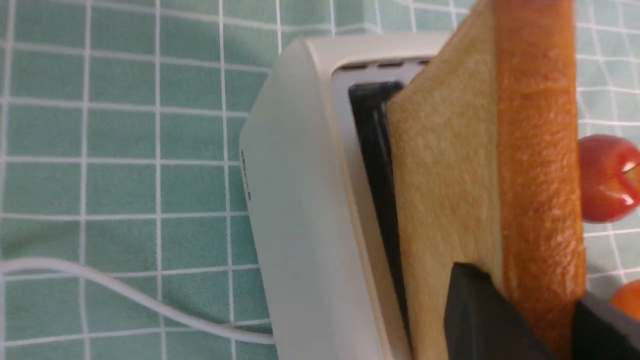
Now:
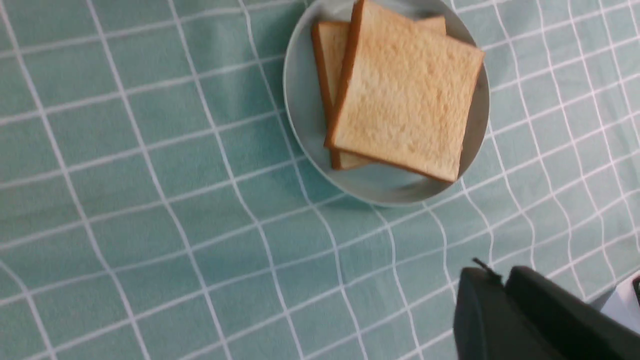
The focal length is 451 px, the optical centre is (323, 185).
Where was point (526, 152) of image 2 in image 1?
out of view
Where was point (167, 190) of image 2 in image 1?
out of view
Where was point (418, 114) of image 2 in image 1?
out of view
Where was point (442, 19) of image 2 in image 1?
out of view
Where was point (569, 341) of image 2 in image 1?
on the gripper
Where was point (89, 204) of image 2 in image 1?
out of view
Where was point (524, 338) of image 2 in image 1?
on the gripper
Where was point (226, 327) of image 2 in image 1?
out of view
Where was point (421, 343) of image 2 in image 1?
out of view
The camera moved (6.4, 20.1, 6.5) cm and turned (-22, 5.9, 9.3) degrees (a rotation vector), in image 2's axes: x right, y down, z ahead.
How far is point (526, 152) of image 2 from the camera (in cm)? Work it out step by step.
In image 1: out of view, so can't triangulate
Depth ≈ 46.0 cm
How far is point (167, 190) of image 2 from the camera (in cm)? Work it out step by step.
In image 1: out of view, so can't triangulate
Depth ≈ 29.2 cm
